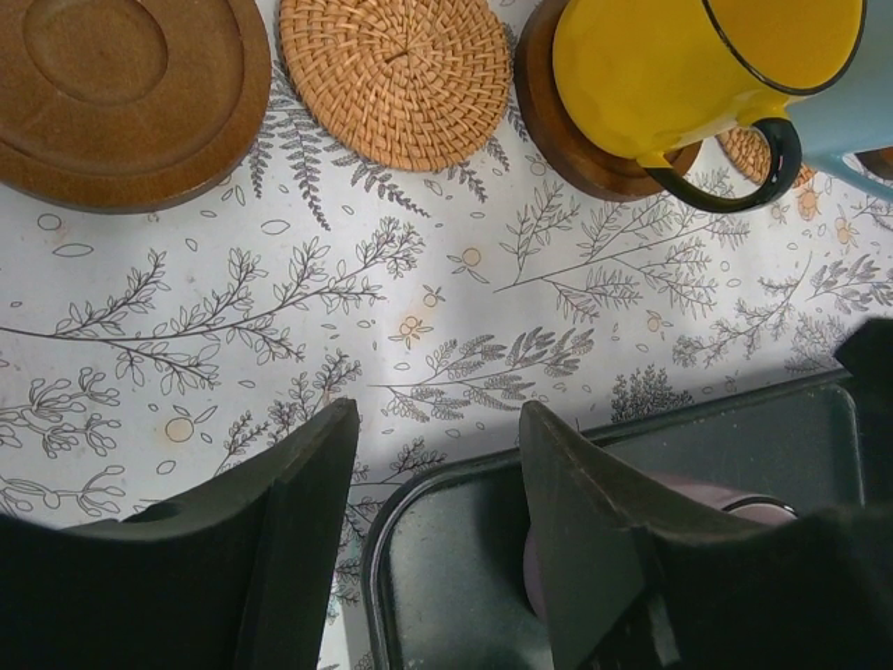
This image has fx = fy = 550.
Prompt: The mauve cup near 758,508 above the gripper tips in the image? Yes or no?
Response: No.

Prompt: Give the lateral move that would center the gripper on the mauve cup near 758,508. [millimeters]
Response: It comes to 109 mm right.

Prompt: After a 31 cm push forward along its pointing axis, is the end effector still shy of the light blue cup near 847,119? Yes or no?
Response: no

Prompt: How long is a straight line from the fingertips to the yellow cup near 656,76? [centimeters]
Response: About 15.0 cm from the yellow cup near 656,76.

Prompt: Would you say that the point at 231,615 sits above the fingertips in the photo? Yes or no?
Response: No.

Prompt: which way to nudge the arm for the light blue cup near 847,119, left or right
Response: Right, judging by the image.

